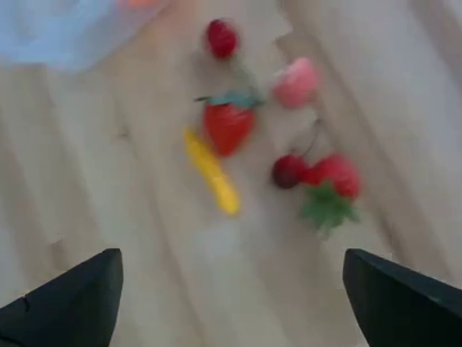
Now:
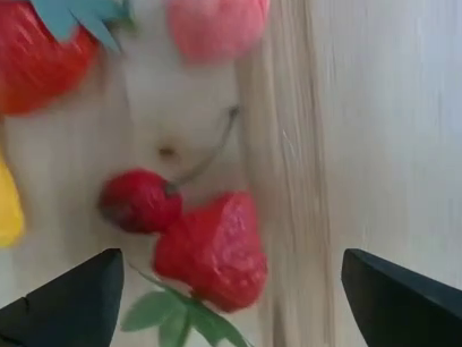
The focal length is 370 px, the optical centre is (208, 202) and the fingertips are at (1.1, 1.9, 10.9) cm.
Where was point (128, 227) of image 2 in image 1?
[288, 180]
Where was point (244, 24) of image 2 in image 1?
[307, 83]
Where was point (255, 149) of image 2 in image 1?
[333, 134]
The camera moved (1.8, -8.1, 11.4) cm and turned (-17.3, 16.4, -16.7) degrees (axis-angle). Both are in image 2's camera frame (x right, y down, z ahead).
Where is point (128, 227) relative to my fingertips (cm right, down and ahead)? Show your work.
In image 1: (288, 180)
Lens distortion: small
With the camera's turn undone = (288, 180) rotated by (17.3, -16.4, 16.7) degrees = (203, 75)
Disparity in y = 75 - 227 = -152 px
Pixels from centre = 75 - 202 = -127 px
Depth = (focal length * move down - pixels from centre * move ahead) / disparity = (370 * (-8.1) - (-127) * 11.4) / (-152) = (-2997 - (-1447.8)) / (-152) = -1549.2 / (-152) = 10.2 cm
Right of the camera = (x - centre x) * depth / focal length = (128 - 208) * 10.2 / 370 = -2.2 cm
Down from the camera = (y - centre y) * depth / focal length = (227 - 202) * 10.2 / 370 = 0.7 cm
Offset = (right, down, depth) - fingertips = (-2.2, 0.7, 10.2) - (1.1, 1.9, 10.9) = (-3.3, -1.2, -0.7) cm
Between the fingers? maybe
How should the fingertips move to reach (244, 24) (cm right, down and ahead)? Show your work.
In image 1: (307, 83)
Lens distortion: small
With the camera's turn undone = (307, 83) rotated by (17.3, -16.4, 16.7) degrees = (255, -23)
Disparity in y = -23 - 24 = -47 px
Pixels from centre = -23 - 202 = -225 px
Depth = (focal length * move down - pixels from centre * move ahead) / disparity = (370 * (-8.1) - (-225) * 11.4) / (-47) = (-2997 - (-2565)) / (-47) = -432 / (-47) = 9.2 cm
Right of the camera = (x - centre x) * depth / focal length = (244 - 208) * 9.2 / 370 = 0.9 cm
Down from the camera = (y - centre y) * depth / focal length = (24 - 202) * 9.2 / 370 = -4.4 cm
Offset = (right, down, depth) - fingertips = (0.9, -4.4, 9.2) - (1.1, 1.9, 10.9) = (-0.2, -6.3, -1.7) cm
Between the fingers? no
